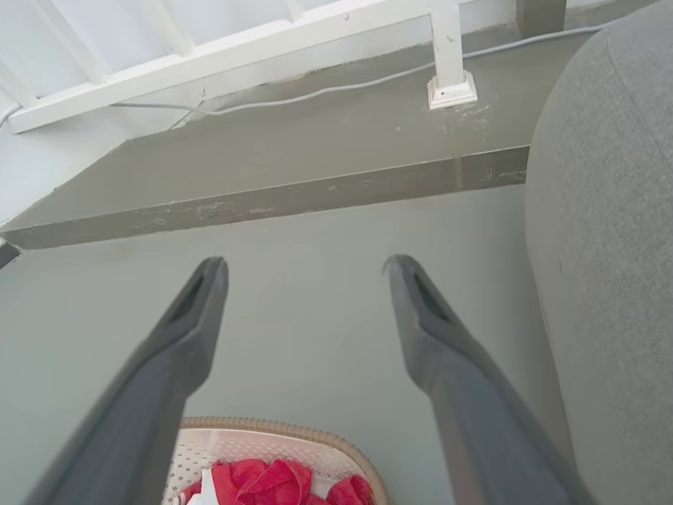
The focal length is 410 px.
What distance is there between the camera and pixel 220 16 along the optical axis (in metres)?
0.803

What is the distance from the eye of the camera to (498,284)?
1.758ft

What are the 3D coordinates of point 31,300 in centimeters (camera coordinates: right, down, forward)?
(-64.0, 10.3, 78.5)

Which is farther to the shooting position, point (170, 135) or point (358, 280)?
point (170, 135)

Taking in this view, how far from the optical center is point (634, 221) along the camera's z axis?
0.222 metres

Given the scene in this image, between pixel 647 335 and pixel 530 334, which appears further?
pixel 530 334

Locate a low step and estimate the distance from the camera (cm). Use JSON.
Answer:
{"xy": [293, 163], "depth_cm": 68.1}

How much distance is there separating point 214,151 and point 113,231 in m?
0.275

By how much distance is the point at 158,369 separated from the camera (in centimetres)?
7.1

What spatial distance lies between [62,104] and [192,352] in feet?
2.823

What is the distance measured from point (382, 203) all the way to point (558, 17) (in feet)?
1.462

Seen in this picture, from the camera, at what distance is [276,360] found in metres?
0.557

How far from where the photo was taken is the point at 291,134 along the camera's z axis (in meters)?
0.735

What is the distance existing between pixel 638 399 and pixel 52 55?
3.320ft

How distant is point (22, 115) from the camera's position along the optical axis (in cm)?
73.1

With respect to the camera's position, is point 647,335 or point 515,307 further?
point 515,307

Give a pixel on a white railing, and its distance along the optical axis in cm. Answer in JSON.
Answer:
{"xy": [445, 31], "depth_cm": 57.5}

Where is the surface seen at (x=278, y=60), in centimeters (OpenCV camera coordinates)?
(-12.6, -41.5, 85.4)

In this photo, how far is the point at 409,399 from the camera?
485 mm
